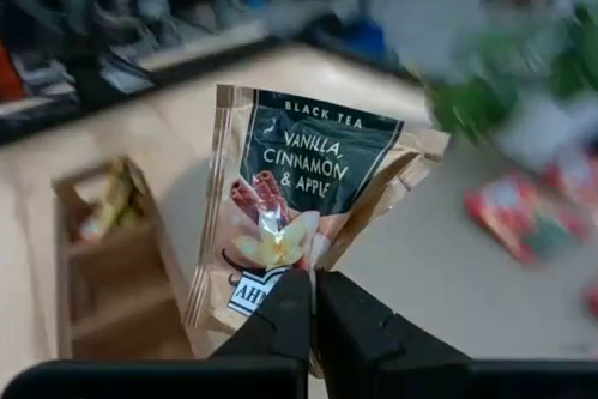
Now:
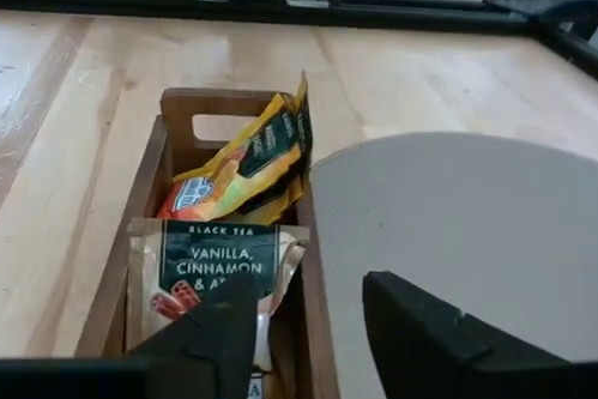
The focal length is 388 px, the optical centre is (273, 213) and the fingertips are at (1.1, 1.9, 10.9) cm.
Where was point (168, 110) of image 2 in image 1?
[59, 188]
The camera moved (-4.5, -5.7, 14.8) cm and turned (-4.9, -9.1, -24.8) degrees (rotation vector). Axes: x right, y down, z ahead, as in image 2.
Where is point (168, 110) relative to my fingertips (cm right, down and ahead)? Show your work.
Match in image 1: (59, 188)
Lens distortion: small, but the parallax is too slight for a reliable depth
Depth ≈ 19.4 cm
Right of the camera = (x − centre x) × depth ÷ focal length = (168 − 273) × 19.4 ÷ 388 = -5.2 cm
Down from the camera = (y − centre y) × depth ÷ focal length = (110 − 213) × 19.4 ÷ 388 = -5.1 cm
Offset = (right, down, depth) − fingertips = (-5.2, -5.1, 19.4) − (1.1, 1.9, 10.9) = (-6.3, -7.0, 8.5) cm
Between the fingers? no
